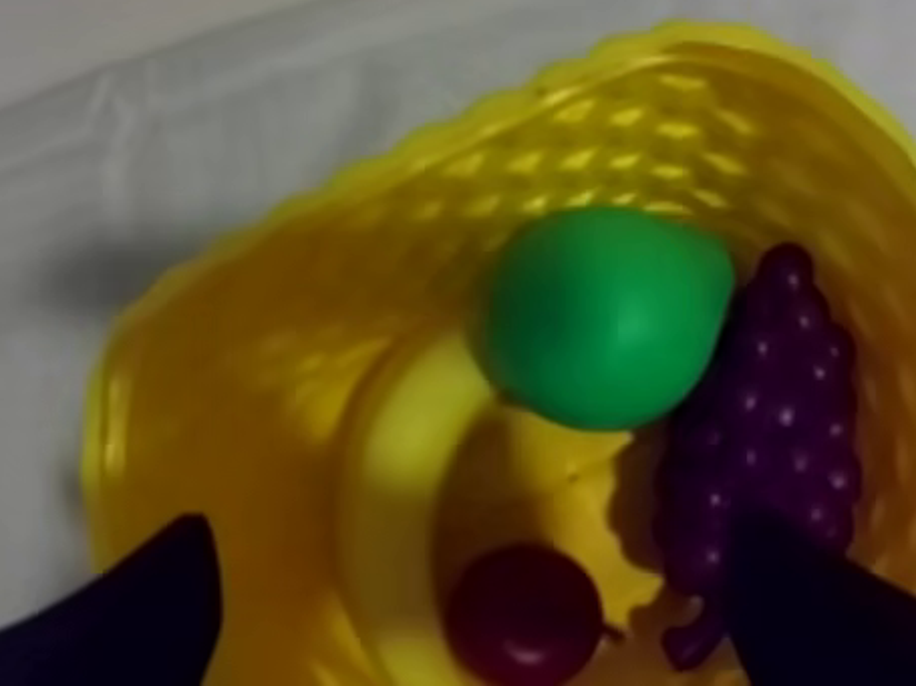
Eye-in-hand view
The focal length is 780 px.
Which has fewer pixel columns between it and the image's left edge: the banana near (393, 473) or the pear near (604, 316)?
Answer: the banana
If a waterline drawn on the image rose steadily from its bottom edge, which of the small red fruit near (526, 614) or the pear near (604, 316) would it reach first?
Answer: the small red fruit
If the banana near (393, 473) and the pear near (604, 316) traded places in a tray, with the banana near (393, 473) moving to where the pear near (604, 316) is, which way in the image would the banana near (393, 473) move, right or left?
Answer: right
